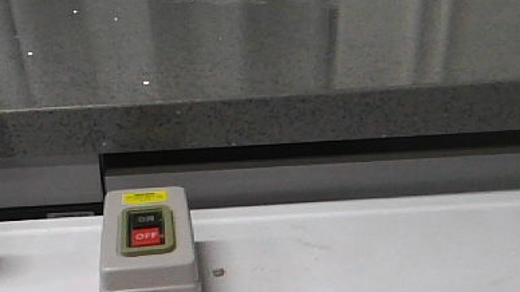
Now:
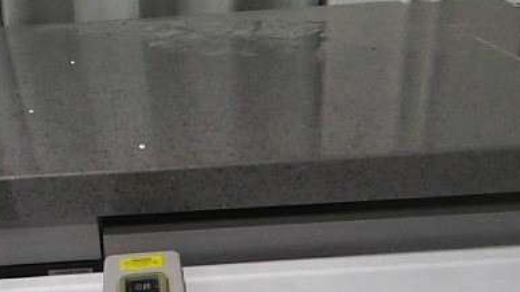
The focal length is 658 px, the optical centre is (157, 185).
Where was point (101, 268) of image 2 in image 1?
[102, 207]
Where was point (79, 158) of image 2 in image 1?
[79, 93]
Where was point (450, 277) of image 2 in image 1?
[474, 219]
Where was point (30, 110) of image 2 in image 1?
[29, 52]
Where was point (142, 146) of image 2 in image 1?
[146, 82]
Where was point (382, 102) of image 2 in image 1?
[401, 41]
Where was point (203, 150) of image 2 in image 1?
[210, 85]
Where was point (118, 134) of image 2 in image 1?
[121, 72]
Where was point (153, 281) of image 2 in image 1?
[157, 214]
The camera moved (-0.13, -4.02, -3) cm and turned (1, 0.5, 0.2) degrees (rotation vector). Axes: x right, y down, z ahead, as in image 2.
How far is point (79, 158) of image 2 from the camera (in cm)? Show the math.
In image 1: (79, 93)
Lens distortion: small
Corrected for the turn = (79, 93) rotated by (-1, -0.5, -0.2) degrees = (73, 105)
Shift in y = 105 - 158 = -53 px
Pixels from centre = 105 - 185 = -80 px
Depth = (focal length · move down - pixels from centre · move ahead) / shift = (658 · (-4.02) - (-80) · (-3)) / (-53) = (-2645.16 - 240) / (-53) = -2885.16 / (-53) = 54.4 cm
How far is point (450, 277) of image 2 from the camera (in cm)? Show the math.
In image 1: (474, 219)
Lens distortion: small
Corrected for the turn = (474, 219) rotated by (-1, -0.5, -0.2) degrees = (467, 229)
Shift in y = 229 - 277 = -48 px
Pixels from centre = 229 - 185 = 44 px
Depth = (focal length · move down - pixels from centre · move ahead) / shift = (658 · (-4.02) - 44 · (-3)) / (-48) = (-2645.16 - (-132)) / (-48) = -2513.16 / (-48) = 52.4 cm
